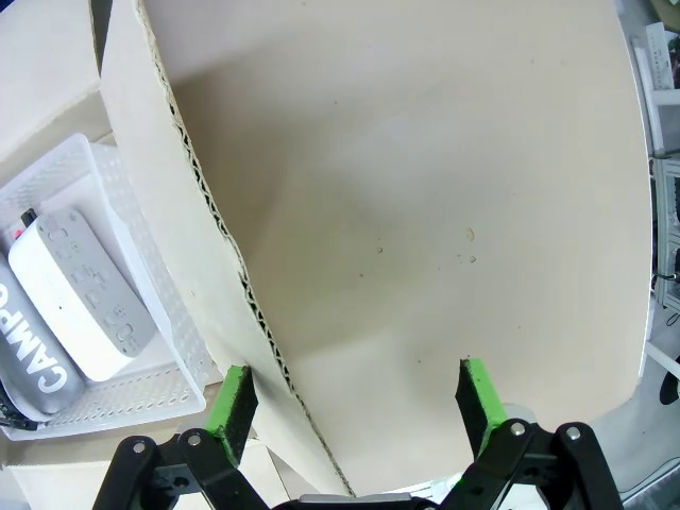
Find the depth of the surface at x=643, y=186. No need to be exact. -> 12 inches
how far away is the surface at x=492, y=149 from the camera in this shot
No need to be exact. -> 11 inches
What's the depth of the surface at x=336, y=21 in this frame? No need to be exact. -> 10 inches
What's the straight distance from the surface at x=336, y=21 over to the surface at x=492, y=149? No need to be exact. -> 6 inches
